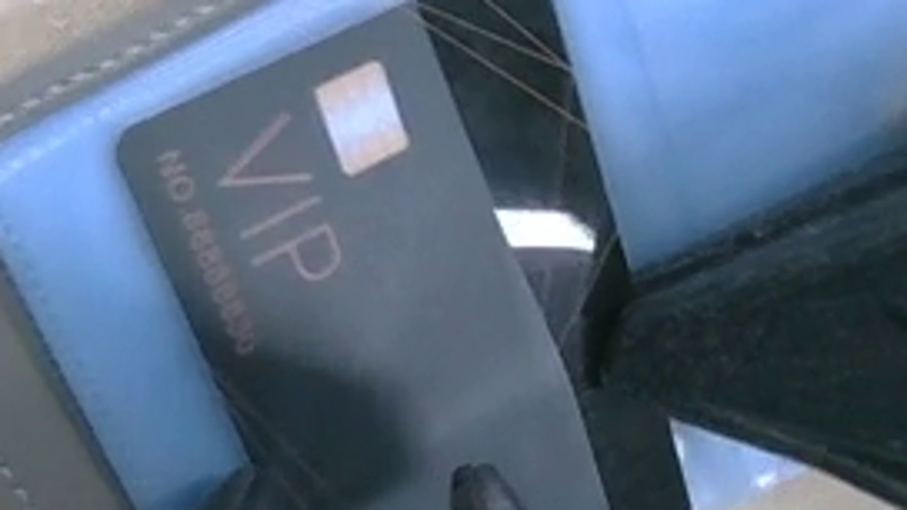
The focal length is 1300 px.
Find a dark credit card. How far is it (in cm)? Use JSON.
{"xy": [315, 198], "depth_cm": 14.3}
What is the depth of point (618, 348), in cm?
16.3
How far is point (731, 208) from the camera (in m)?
0.169
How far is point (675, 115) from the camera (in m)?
0.162
